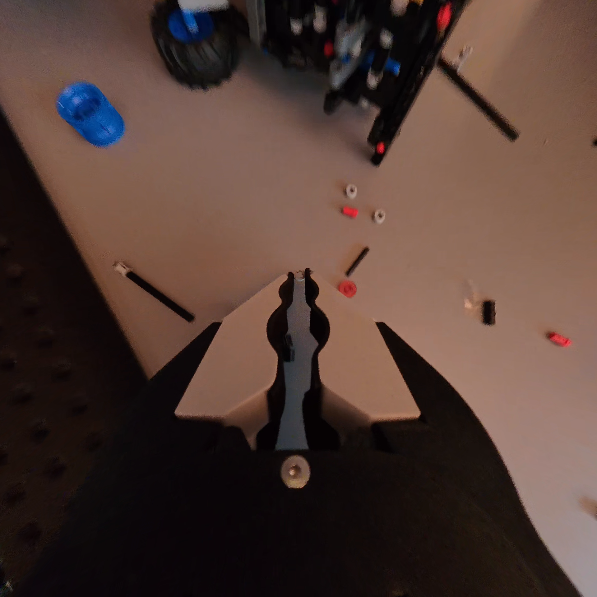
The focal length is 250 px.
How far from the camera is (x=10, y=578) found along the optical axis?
0.125 meters

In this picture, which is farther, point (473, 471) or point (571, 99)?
point (571, 99)

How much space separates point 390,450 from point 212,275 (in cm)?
14.6

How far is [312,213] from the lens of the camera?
6.92 inches

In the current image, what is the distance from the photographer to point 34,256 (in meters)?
0.152

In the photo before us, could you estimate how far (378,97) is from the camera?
0.472 feet

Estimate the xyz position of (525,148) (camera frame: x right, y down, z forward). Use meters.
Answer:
(0.164, -0.109, 0.181)

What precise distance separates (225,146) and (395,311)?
168 mm

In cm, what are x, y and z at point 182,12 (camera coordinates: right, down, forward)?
(-7.3, -18.1, 15.9)

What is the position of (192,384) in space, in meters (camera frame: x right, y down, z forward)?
(-0.030, 0.024, 0.071)

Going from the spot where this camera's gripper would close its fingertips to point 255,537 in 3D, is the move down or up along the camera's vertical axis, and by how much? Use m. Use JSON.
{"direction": "down", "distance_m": 0.054}

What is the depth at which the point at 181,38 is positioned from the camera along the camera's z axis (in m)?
0.168

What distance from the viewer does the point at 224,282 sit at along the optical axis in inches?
6.64

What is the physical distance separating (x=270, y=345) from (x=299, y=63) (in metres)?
0.180

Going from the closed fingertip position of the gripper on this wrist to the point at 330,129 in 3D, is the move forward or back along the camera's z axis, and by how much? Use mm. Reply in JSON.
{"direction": "forward", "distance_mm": 32}

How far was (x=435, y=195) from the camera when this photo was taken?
17.7 centimetres

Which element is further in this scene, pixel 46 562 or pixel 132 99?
pixel 132 99

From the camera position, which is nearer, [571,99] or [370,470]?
[370,470]

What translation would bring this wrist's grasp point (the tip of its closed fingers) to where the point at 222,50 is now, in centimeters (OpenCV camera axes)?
(-5.3, -15.6, 2.0)

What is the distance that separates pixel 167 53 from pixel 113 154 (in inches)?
3.04

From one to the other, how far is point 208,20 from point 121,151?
0.351ft

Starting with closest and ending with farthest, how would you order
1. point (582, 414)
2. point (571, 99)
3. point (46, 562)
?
point (46, 562)
point (582, 414)
point (571, 99)

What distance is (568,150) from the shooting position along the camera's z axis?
181 mm

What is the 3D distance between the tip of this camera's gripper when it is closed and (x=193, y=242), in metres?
0.079

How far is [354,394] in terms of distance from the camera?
0.069 m

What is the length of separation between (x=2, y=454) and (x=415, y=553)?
20.4cm

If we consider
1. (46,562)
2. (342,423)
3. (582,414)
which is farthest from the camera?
(582,414)
